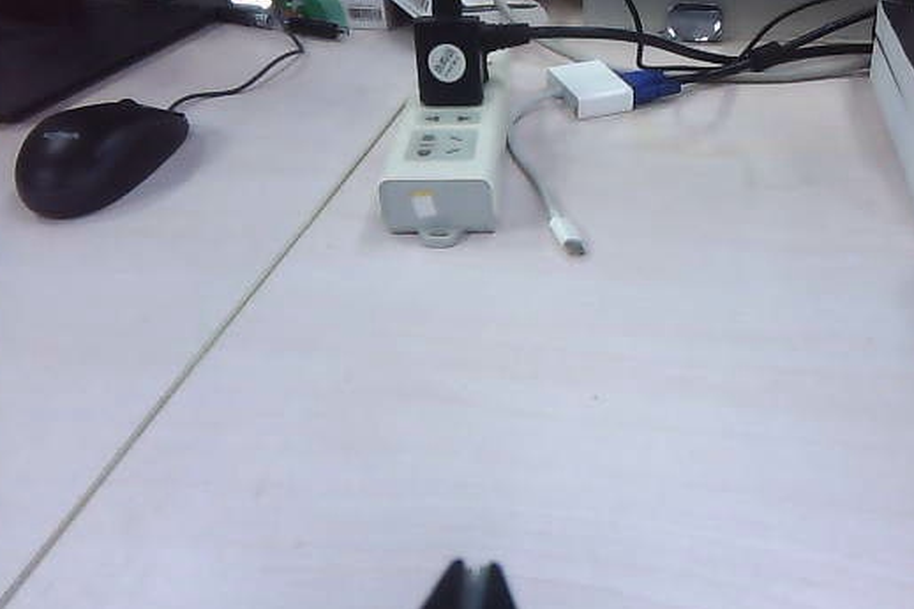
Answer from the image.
1. Grasp planning: width of the black mouse at pixel (85, 156)? Tell me briefly.
3.1 centimeters or so.
2. So how long's the black mouse at pixel (85, 156)? Tell me briefly.
That's around 5.5 centimeters.
3. Depth reading at the black mouse at pixel (85, 156)? Tell me briefly.
It's 25.2 centimeters away.
